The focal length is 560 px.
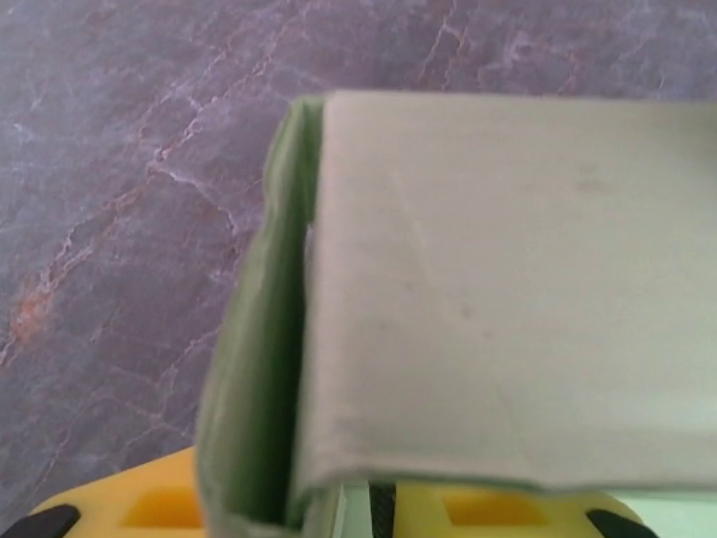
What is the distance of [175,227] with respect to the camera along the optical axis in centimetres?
17.0

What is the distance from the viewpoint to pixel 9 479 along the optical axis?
12.5cm

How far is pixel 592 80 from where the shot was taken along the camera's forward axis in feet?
0.737

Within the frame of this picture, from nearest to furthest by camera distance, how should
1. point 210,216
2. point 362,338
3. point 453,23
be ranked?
point 362,338 → point 210,216 → point 453,23

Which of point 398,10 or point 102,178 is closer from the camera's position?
point 102,178

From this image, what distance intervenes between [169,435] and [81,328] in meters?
0.041

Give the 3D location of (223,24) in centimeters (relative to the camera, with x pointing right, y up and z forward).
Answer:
(-5.9, 10.7, 23.5)

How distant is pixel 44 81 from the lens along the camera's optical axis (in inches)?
8.16

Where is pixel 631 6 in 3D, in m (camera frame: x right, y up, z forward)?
(0.126, 0.122, 0.260)

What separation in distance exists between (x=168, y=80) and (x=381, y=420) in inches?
8.10

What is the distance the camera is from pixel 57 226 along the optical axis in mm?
167

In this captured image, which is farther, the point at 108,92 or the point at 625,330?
the point at 108,92

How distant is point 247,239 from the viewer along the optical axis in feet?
0.554

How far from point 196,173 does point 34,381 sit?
81mm

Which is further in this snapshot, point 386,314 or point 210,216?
point 210,216

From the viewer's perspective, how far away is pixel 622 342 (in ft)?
0.148

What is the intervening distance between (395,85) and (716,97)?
125mm

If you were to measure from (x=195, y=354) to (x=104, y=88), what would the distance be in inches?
4.87

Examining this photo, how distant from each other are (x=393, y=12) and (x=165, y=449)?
0.206 meters

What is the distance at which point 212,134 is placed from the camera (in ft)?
0.640

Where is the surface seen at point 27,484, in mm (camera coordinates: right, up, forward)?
(-76, -49, 125)

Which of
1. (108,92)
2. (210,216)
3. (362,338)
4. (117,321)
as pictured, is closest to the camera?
(362,338)

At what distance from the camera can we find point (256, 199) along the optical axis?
17.8cm
